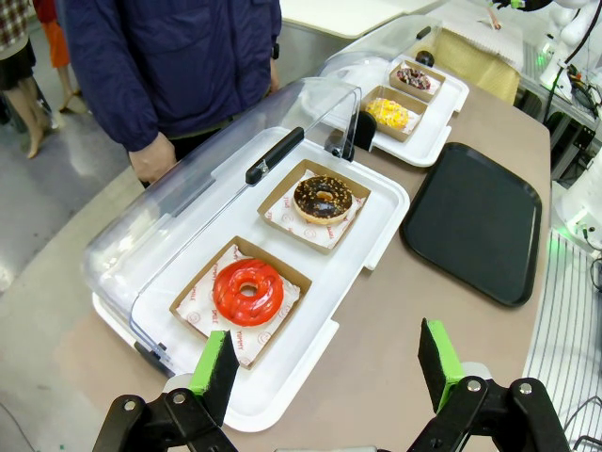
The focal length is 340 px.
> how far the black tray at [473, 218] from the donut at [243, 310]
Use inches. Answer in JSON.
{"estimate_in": 17.7}
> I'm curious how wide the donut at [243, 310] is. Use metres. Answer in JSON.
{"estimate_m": 0.089}
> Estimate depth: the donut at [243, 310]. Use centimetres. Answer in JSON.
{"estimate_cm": 40.5}
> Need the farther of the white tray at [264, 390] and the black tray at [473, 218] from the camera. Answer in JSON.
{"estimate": "black tray"}
